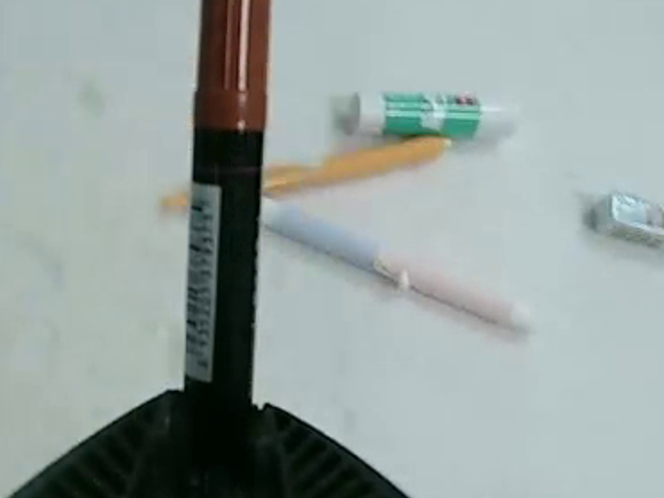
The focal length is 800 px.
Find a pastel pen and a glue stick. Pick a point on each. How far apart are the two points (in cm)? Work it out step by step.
Pastel pen: at (396, 267), depth ≈ 36.4 cm
Glue stick: at (425, 113), depth ≈ 38.4 cm
Gap across the image ≈ 7.6 cm
Depth gap = 38.4 − 36.4 = 2.0 cm
Distance = √(gap across the image² + depth gap²) = √(7.6² + 2.0²) = 7.9 cm
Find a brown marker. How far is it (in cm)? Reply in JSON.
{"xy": [228, 131], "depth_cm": 10.9}
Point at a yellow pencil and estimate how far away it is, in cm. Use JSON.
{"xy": [335, 172], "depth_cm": 37.7}
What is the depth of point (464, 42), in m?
0.423
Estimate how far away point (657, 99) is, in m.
0.431
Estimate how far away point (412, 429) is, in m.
0.344
